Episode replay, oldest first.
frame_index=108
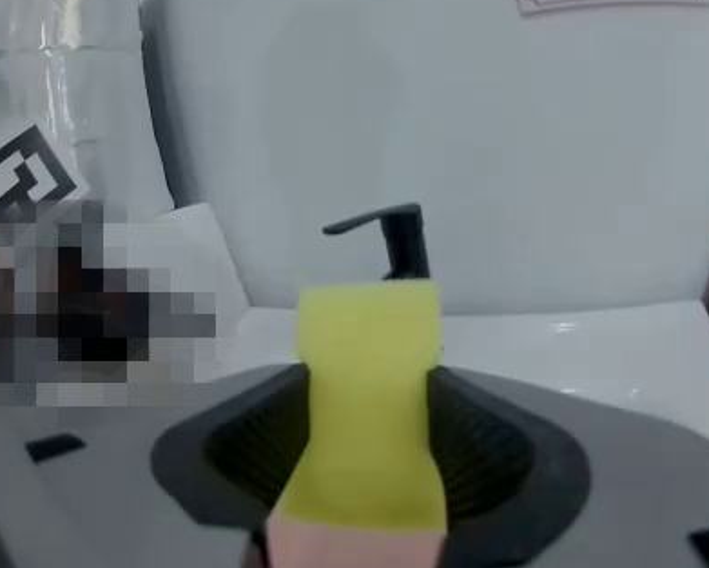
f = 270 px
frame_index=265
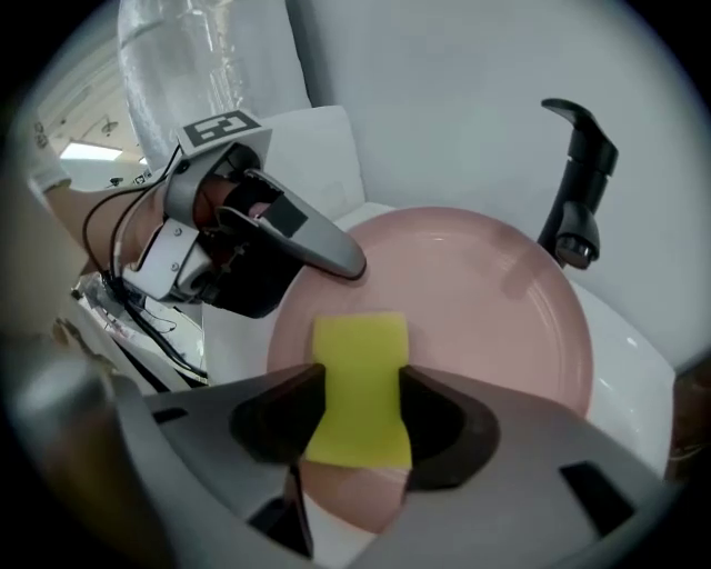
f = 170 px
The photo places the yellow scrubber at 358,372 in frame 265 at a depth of 0.10 meters.
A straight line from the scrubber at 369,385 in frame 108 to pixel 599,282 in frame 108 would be 0.33 meters long.
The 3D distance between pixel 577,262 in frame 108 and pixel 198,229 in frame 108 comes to 0.60 meters.
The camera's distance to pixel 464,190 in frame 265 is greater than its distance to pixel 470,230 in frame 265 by 0.09 meters.
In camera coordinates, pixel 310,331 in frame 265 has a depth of 0.12 meters.
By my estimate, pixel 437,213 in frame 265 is 0.14 meters from the camera.
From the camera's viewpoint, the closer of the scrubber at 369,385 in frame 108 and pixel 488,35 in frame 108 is the scrubber at 369,385 in frame 108.
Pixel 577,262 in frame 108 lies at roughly 0.27 meters from the camera.
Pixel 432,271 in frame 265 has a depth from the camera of 0.14 meters.
